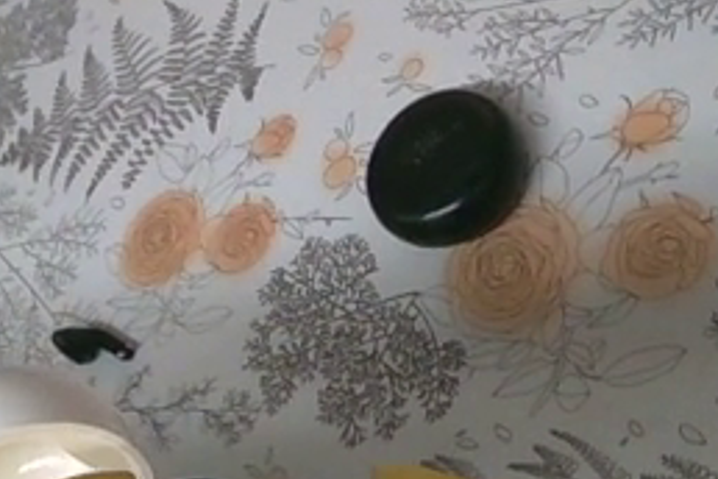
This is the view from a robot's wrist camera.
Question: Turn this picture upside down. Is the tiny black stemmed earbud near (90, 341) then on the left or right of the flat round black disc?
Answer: right

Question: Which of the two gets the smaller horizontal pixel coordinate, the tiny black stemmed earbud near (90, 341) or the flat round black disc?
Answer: the tiny black stemmed earbud

